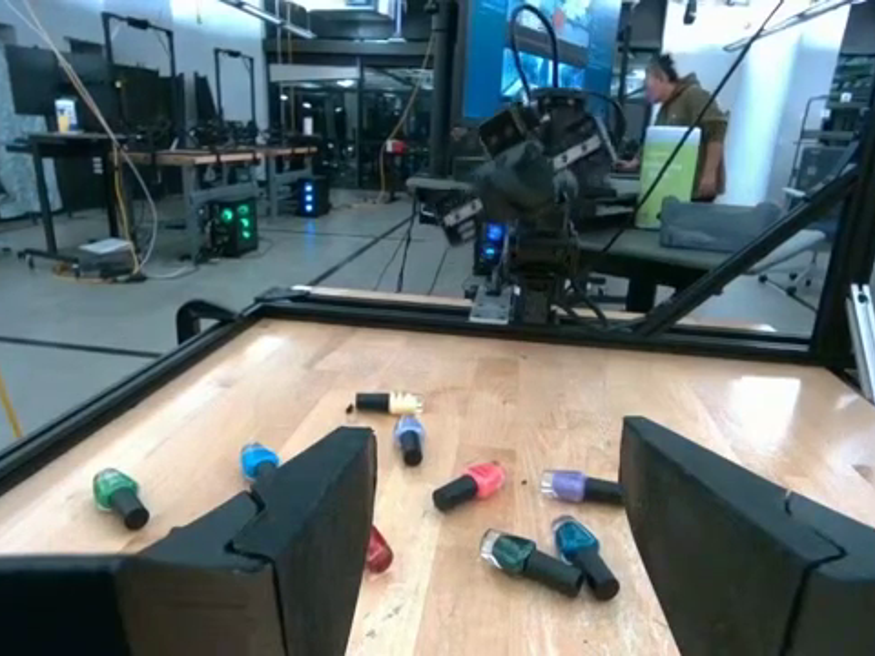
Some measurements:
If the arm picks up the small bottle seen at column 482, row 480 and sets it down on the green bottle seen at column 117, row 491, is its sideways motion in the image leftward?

yes

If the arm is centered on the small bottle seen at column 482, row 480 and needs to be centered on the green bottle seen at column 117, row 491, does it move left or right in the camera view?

left

